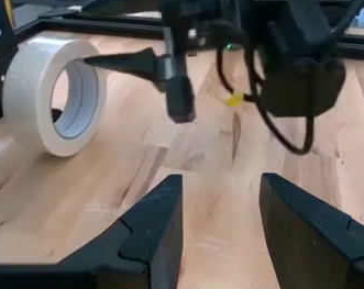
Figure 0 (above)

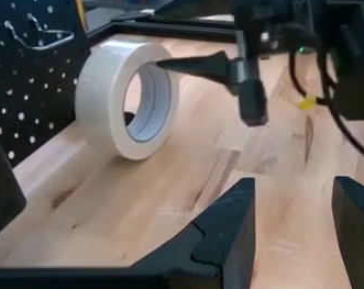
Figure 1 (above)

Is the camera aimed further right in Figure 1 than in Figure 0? No.
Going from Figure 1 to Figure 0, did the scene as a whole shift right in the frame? No.
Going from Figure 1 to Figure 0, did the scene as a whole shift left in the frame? Yes.
